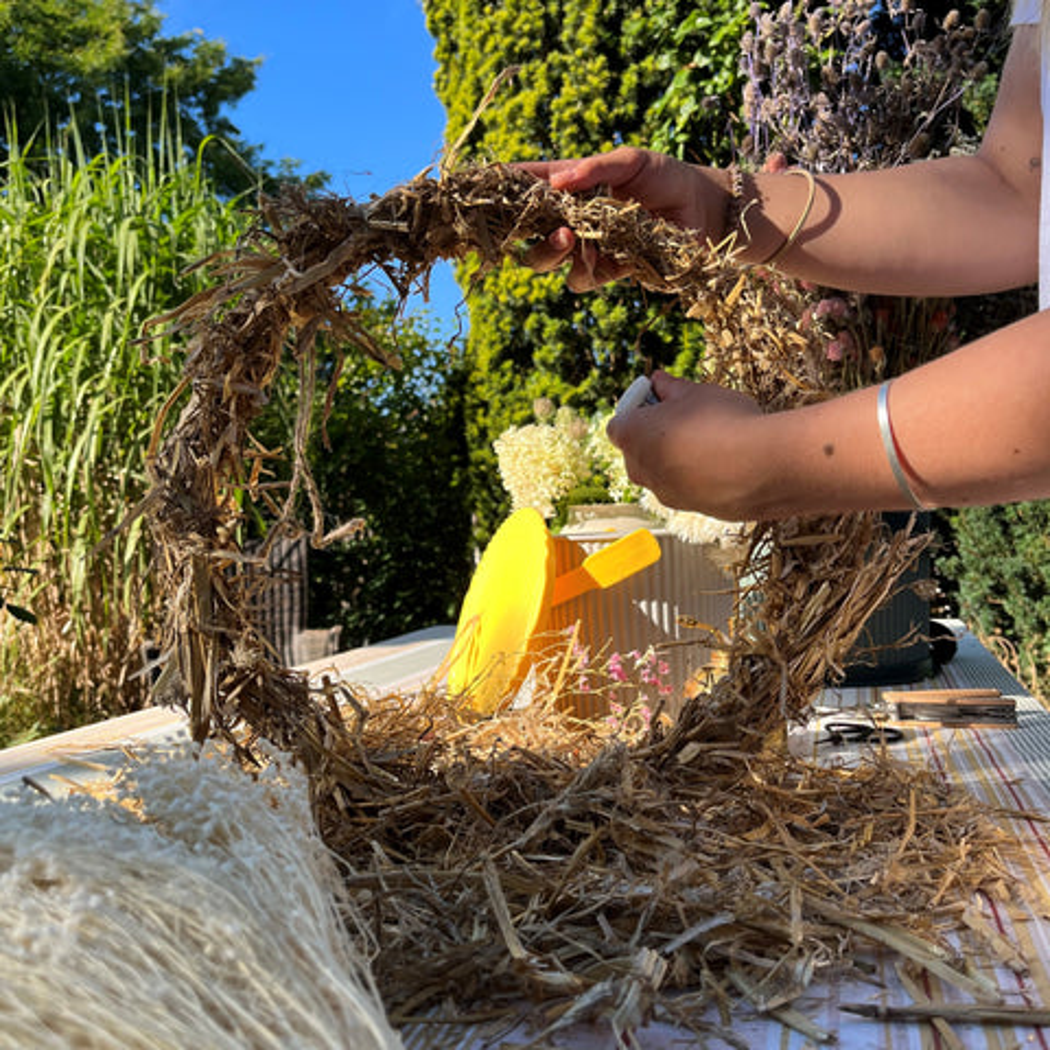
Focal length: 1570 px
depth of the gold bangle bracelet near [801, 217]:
928 mm
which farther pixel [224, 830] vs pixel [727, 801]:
pixel [727, 801]
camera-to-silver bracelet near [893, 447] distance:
694 mm
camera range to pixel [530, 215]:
849 mm
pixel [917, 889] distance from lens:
747 mm
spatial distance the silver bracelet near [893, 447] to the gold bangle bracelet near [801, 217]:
276 mm
